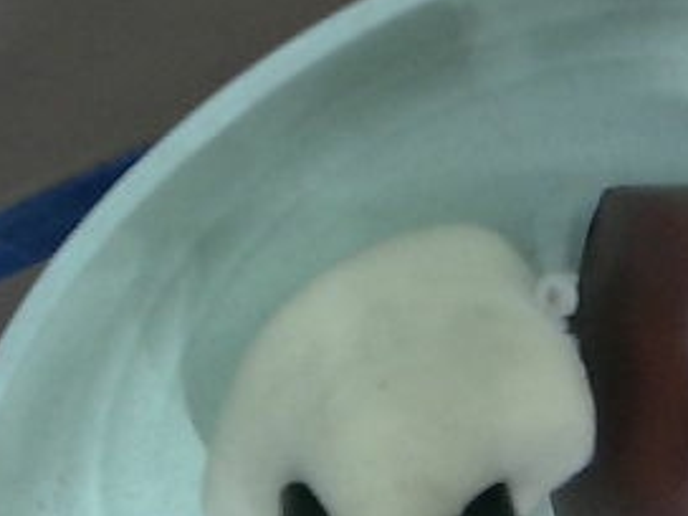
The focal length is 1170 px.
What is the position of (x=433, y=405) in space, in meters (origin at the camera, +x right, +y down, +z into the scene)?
(0.010, 0.017, 0.140)

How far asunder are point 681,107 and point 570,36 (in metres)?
0.023

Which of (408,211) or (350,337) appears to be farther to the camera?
(408,211)

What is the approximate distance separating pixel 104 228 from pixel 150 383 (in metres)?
0.045

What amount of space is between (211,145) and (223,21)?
0.78 inches

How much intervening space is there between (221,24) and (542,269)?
0.063 metres

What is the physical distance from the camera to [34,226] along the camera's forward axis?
6.23 inches

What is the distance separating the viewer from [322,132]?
0.502ft

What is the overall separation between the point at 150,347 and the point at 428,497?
48 millimetres

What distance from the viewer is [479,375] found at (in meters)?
0.142

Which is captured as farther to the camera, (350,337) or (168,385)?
(168,385)

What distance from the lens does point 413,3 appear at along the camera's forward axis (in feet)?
0.401

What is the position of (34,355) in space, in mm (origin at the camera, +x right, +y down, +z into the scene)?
(-37, 12, 141)

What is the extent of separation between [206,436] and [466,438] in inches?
2.12

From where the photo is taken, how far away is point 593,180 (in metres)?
0.171

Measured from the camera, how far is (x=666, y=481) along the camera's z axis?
0.512ft

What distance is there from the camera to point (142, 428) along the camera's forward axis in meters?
0.174

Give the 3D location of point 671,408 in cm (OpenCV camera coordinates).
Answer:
(4.2, 1.9, 15.3)

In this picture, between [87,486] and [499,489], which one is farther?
[87,486]

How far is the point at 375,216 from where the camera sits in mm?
165

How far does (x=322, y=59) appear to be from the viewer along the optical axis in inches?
4.96
